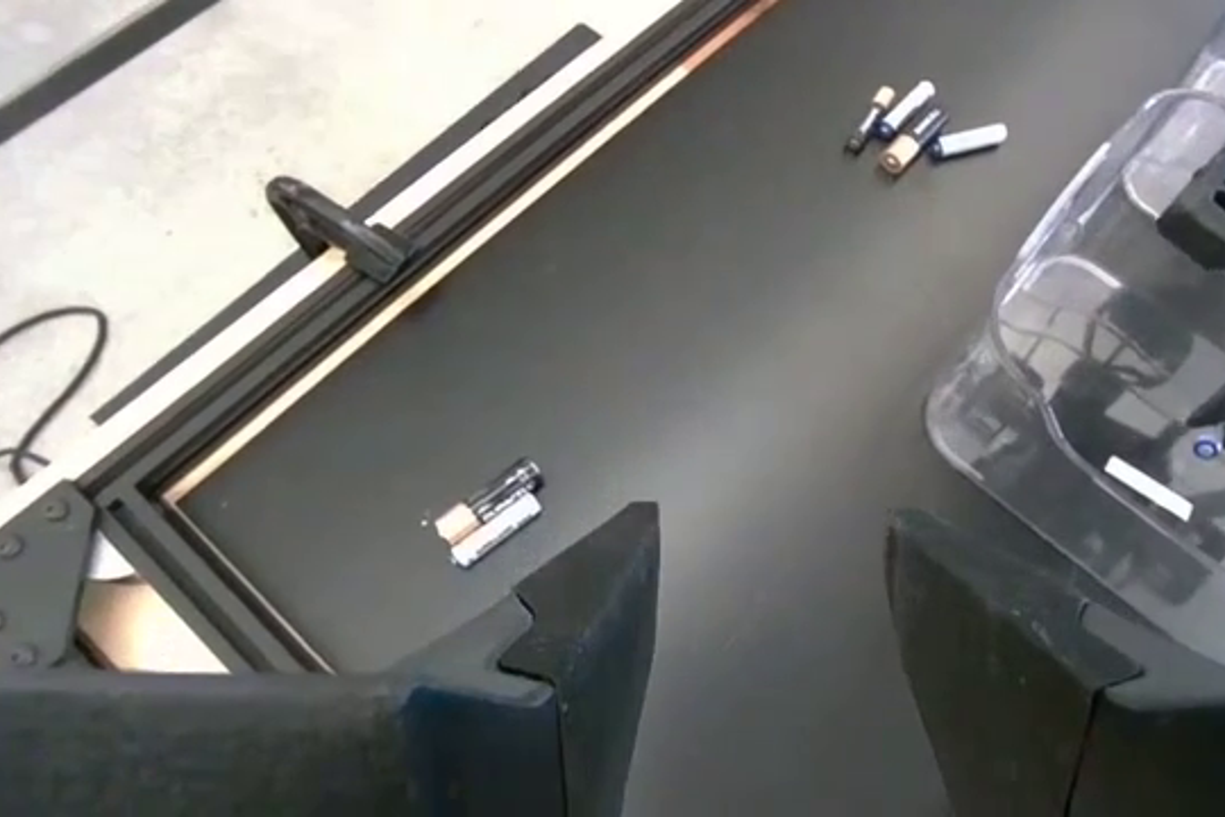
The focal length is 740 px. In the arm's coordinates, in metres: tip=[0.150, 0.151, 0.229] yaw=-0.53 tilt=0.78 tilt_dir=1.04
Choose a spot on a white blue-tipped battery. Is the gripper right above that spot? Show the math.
White blue-tipped battery: pixel (924, 91)
Spot straight below the gripper: (730, 677)
Gap right in the image ≈ 0.114 m
Gap up in the image ≈ 0.312 m
Image right, in the arm's axes = (cos(yaw), sin(yaw)) = (cos(-0.53), sin(-0.53)) = (0.863, -0.506)
Image up, in the arm's axes = (-sin(yaw), cos(yaw)) = (0.506, 0.863)
Move = gap right × image right + gap up × image up = 0.114 × (0.863, -0.506) + 0.312 × (0.506, 0.863) = (0.256, 0.212) m
New position = tip + move = (0.150, 0.151) + (0.256, 0.212) = (0.406, 0.363) m
Distance to move = √(0.256² + 0.212²) = 0.332 m
Lined up (within 0.02 m)? 0.332 ≥ 0.02, so no
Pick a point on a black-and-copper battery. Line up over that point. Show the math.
Black-and-copper battery: pixel (906, 148)
Spot straight below the gripper: (730, 677)
Gap right in the image ≈ 0.098 m
Gap up in the image ≈ 0.270 m
Image right, in the arm's axes = (cos(yaw), sin(yaw)) = (cos(-0.53), sin(-0.53)) = (0.863, -0.506)
Image up, in the arm's axes = (-sin(yaw), cos(yaw)) = (0.506, 0.863)
Move = gap right × image right + gap up × image up = 0.098 × (0.863, -0.506) + 0.270 × (0.506, 0.863) = (0.221, 0.183) m
New position = tip + move = (0.150, 0.151) + (0.221, 0.183) = (0.371, 0.334) m
Distance to move = √(0.221² + 0.183²) = 0.287 m
Lined up already (within 0.02 m)? 0.287 ≥ 0.02, so no
